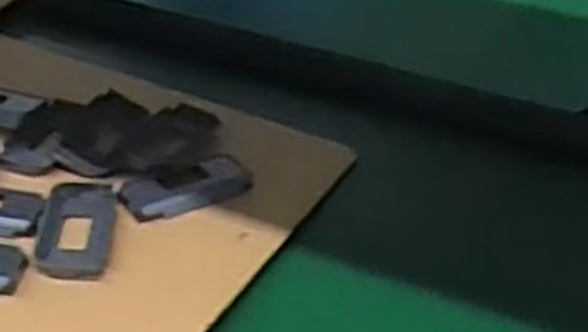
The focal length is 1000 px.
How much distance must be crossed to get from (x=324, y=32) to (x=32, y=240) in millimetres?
538

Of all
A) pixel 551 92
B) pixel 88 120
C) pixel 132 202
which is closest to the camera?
pixel 132 202

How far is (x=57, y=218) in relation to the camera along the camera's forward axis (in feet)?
1.704

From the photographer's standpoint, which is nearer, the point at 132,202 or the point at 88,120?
the point at 132,202

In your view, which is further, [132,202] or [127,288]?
[132,202]

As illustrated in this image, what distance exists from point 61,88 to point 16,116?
44 mm

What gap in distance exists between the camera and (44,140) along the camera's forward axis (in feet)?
1.898

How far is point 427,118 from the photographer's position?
0.669m

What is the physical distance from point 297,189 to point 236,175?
3.5cm

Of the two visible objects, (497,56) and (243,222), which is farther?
(497,56)

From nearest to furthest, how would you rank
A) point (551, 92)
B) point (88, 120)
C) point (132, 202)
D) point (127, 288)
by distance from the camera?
point (127, 288) → point (132, 202) → point (88, 120) → point (551, 92)

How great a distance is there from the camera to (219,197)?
0.555 meters

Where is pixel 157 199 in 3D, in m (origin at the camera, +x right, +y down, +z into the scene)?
(-0.075, 0.018, 0.543)

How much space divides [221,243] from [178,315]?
0.060 m

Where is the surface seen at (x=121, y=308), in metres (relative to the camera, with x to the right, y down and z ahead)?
(-0.082, 0.068, 0.474)

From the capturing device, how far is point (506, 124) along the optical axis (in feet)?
2.167

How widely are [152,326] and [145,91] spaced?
206mm

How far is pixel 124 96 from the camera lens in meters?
0.614

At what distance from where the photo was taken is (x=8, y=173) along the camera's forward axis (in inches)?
21.52

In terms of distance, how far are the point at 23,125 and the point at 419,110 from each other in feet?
0.851

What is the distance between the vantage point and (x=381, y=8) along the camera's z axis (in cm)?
95.1

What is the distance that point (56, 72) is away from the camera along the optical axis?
652 millimetres

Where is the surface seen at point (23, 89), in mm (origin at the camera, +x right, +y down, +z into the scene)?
(-172, -48, 624)
